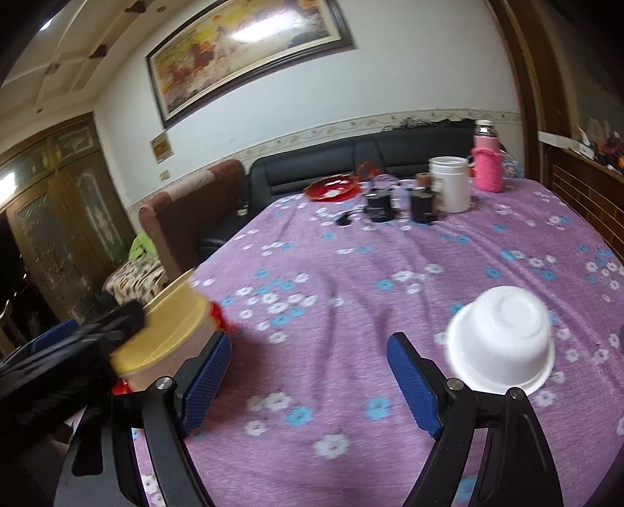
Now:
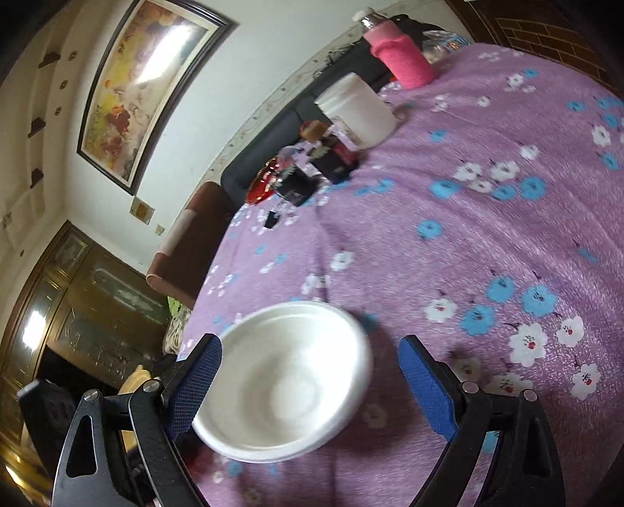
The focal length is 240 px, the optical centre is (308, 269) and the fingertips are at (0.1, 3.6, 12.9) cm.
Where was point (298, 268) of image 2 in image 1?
[387, 262]
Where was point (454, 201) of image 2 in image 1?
[514, 264]
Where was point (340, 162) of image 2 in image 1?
[430, 210]
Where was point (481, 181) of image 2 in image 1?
[524, 262]
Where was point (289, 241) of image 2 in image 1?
[371, 241]
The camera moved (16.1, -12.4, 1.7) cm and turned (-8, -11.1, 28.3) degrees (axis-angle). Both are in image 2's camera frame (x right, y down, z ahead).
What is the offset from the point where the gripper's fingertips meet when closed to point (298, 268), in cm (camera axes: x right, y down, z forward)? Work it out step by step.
Same point in image 1: (387, 262)
Lens distortion: small
With the camera's turn undone = (387, 262) rotated by (8, 11.1, -28.3) degrees = (420, 174)
Parallax in x = 420 - 298 = 122 px
Pixels from centre = 420 - 308 = 112 px
Depth = (focal length × move right - pixels from centre × move ahead) / parallax = (240 × 16.1 - 112 × 1.7) / 122 = (3864 - 190.4) / 122 = 3673.6 / 122 = 30.1 cm
Right of the camera = (x - centre x) × depth / focal length = (298 - 308) × 30.1 / 240 = -1.3 cm
Down from the camera = (y - centre y) × depth / focal length = (268 - 269) × 30.1 / 240 = -0.1 cm
From the fingertips = (right, down, depth) - fingertips = (-1.3, -0.1, 30.1) - (0.1, 3.6, 12.9) = (-1.4, -3.7, 17.2) cm
Between the fingers? no
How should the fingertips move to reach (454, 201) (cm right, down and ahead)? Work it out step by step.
Same point in image 1: (514, 264)
Lens distortion: too large to triangulate
Depth by eye ≈ 15.9 cm
Right of the camera ≈ 11.6 cm
Down from the camera ≈ -5.4 cm
From the fingertips = (right, down, depth) - fingertips = (11.6, -5.4, 15.9) - (0.1, 3.6, 12.9) = (11.5, -9.0, 3.0) cm
Between the fingers? no
